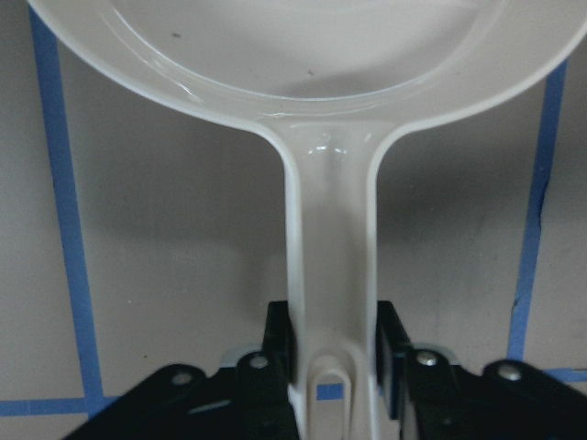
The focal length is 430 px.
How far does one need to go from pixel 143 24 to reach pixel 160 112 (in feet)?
0.123

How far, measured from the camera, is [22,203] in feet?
0.657

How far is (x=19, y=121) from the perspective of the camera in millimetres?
191

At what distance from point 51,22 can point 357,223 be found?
11.6 cm

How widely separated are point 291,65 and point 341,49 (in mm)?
23

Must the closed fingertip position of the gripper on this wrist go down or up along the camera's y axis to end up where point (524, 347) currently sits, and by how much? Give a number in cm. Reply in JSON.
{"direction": "down", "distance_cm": 3.6}

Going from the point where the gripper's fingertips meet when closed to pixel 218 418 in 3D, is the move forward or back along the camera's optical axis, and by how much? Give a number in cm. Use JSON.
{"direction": "back", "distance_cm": 6.0}

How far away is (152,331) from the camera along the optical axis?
0.731 feet

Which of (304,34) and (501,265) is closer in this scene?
(304,34)

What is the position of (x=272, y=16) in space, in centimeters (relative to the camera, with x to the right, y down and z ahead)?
(-1.2, -8.7, 18.3)

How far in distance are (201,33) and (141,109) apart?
44 mm

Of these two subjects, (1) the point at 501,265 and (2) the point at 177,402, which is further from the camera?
(1) the point at 501,265

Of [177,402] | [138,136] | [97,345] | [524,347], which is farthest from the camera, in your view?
[524,347]

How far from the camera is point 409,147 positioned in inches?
8.35

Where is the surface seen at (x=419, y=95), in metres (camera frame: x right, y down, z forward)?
(0.050, -0.052, 0.179)

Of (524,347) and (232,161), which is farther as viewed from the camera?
(524,347)

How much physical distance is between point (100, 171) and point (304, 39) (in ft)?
0.366

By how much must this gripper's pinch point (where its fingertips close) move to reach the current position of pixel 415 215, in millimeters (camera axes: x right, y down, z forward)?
(47, -40, 62)

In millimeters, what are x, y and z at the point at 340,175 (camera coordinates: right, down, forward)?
(14, -15, 148)

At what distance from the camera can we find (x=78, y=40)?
0.137m

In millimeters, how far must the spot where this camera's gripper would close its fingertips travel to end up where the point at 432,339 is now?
107

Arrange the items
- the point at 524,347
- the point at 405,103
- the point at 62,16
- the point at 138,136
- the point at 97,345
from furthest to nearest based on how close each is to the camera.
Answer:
the point at 524,347 > the point at 97,345 > the point at 138,136 > the point at 405,103 > the point at 62,16

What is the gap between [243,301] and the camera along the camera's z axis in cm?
22.3

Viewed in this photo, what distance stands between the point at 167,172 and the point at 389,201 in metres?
0.110

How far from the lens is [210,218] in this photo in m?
0.211

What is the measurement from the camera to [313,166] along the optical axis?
148 millimetres

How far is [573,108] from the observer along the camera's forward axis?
215 mm
